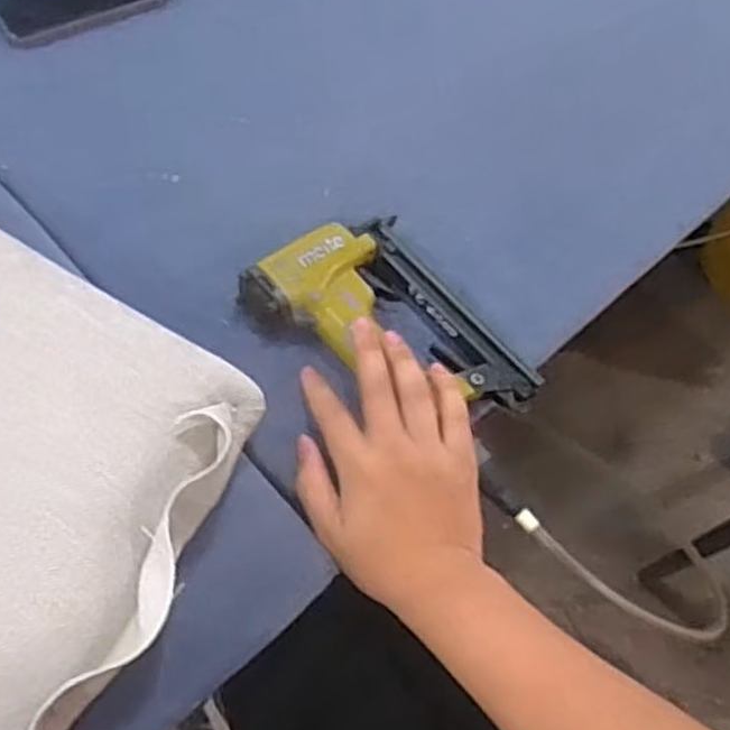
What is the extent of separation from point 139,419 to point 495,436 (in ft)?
3.534

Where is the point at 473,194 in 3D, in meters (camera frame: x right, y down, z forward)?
(0.092, -0.147, 0.701)

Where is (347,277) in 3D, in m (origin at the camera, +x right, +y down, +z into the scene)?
(-0.014, -0.064, 0.582)

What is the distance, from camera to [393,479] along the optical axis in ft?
1.660

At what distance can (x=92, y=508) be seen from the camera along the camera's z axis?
0.424 metres

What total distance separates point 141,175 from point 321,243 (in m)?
0.187

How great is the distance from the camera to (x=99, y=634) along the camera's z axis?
1.341 ft

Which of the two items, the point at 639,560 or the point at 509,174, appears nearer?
the point at 509,174

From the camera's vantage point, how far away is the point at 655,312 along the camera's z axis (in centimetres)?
185.4

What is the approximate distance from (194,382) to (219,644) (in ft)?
0.524

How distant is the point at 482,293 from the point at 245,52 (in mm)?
330

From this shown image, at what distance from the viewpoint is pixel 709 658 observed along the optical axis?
135.9 centimetres

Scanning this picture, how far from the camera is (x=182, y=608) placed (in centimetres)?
47.7

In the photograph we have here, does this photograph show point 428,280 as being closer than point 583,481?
Yes

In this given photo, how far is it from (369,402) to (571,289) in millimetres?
234

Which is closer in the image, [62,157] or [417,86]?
[62,157]

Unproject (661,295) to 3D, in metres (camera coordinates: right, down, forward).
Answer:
(0.648, -0.153, 1.841)

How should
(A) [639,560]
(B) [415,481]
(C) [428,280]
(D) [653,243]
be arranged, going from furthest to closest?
1. (A) [639,560]
2. (D) [653,243]
3. (C) [428,280]
4. (B) [415,481]

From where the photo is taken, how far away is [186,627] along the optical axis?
18.61 inches

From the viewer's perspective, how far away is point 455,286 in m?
0.648

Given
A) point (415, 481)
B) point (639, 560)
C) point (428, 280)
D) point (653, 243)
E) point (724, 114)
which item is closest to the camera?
point (415, 481)

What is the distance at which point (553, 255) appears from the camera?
2.258ft

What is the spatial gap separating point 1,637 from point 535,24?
73.8 cm
